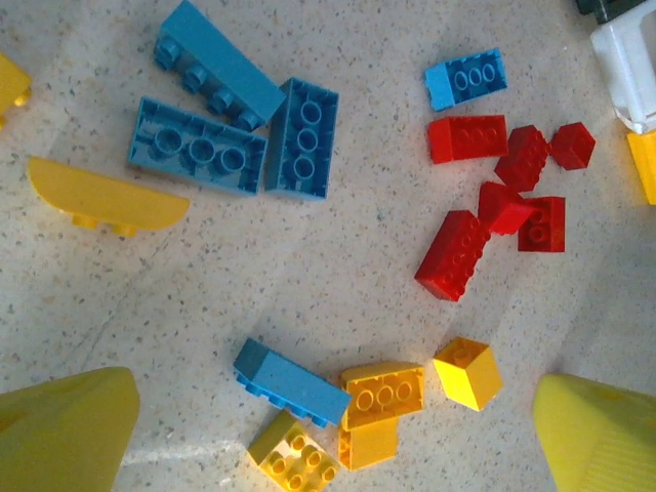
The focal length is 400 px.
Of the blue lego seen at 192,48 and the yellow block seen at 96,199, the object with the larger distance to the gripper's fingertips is the blue lego.
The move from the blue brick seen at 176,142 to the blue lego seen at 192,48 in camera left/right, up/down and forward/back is 1.2 cm to the right, 4.1 cm up and 1.3 cm back.
